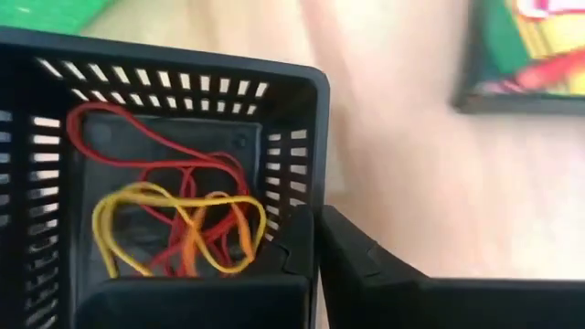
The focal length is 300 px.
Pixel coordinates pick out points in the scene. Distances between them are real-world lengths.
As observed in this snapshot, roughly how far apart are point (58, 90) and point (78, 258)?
0.085 meters

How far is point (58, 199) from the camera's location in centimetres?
13.9

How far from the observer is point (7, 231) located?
0.376 ft

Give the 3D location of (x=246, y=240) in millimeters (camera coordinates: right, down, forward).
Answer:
(-22, 35, 141)

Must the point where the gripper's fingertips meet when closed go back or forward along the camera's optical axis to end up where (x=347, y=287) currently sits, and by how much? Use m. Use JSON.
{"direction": "back", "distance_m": 0.043}

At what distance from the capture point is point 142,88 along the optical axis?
0.117 m

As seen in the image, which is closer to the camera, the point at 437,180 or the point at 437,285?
the point at 437,285

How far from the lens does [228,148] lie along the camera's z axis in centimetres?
15.5

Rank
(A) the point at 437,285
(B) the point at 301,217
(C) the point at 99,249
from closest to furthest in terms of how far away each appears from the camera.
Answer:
(A) the point at 437,285, (B) the point at 301,217, (C) the point at 99,249

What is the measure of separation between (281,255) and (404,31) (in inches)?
5.56

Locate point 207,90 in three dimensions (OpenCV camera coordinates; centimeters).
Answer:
(-3.4, -3.1, 11.8)

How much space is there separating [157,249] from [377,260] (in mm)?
125

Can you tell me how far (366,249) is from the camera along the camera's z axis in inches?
2.77

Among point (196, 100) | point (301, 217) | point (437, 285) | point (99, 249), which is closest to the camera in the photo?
point (437, 285)

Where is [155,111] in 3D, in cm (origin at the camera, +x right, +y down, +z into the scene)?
(-6.6, -2.8, 14.3)

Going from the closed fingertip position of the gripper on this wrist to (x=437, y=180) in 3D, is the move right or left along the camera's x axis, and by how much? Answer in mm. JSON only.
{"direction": "right", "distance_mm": 67}

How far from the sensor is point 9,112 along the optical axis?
0.110m

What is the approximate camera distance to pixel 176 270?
0.476 ft

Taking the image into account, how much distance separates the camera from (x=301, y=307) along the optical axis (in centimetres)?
3.5

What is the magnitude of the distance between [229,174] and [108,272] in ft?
0.272

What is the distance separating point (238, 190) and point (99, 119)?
7.8cm

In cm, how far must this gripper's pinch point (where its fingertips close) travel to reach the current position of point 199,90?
6.8

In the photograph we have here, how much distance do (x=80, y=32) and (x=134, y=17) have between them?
4.0cm

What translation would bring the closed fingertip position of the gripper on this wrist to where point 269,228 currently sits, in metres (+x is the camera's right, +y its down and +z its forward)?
(-0.022, 0.012, 0.040)

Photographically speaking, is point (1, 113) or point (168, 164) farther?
point (168, 164)

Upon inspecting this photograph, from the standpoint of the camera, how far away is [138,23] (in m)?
0.174

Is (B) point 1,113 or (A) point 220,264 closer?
(B) point 1,113
